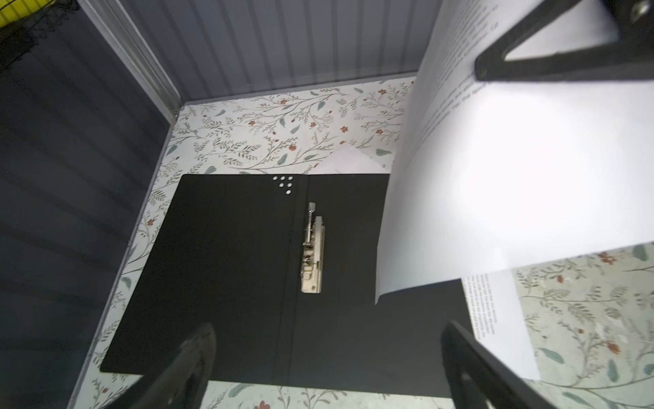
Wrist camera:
hmm, the metal clip... left of my hand or right?
left
hmm, the black-lined folder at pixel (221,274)... left of my hand or right?
left
How far does the hand have to reach forward to get level with the metal clip? In millimeters, please.
244 millimeters
How far should I advance the hand so its fingertips are level with the black-lined folder? In millimeters, please.
213 millimeters
